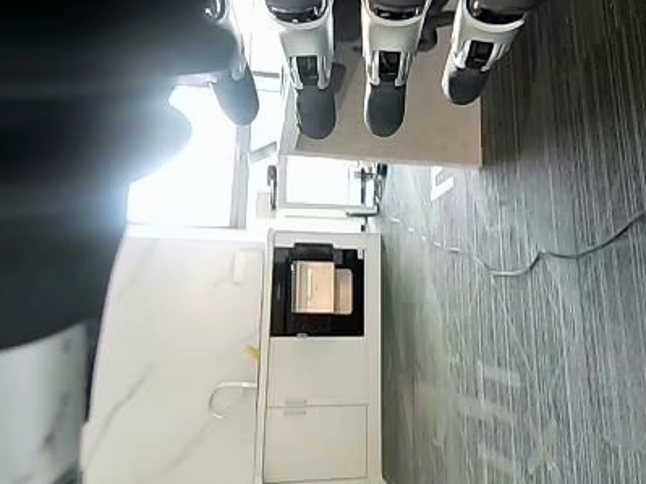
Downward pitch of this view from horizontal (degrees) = 8
